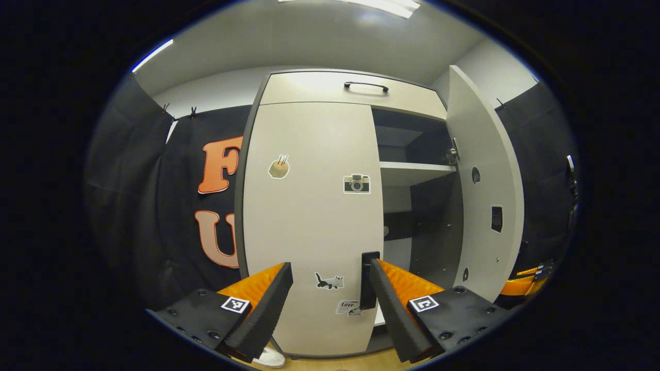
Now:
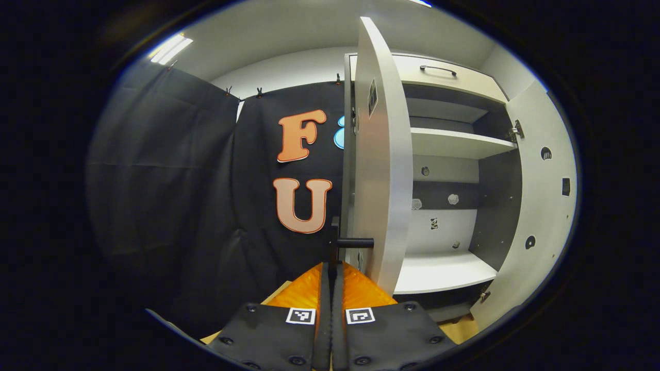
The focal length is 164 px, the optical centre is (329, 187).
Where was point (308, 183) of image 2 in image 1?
[227, 218]
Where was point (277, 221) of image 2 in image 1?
[203, 254]
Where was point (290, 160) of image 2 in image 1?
[209, 192]
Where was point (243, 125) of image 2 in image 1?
[171, 149]
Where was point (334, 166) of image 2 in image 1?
hidden
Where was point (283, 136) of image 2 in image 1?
[206, 164]
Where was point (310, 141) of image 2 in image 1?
[231, 171]
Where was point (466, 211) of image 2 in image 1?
[399, 241]
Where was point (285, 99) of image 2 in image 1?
[214, 122]
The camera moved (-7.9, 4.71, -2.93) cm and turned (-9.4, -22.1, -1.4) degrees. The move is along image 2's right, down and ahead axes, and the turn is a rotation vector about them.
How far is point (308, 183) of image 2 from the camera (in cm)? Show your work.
Same point in image 1: (227, 218)
Lens distortion: too large to triangulate
Depth ≈ 78.6 cm
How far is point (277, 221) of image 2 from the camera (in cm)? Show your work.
Same point in image 1: (203, 254)
Lens distortion: too large to triangulate
Depth ≈ 84.5 cm
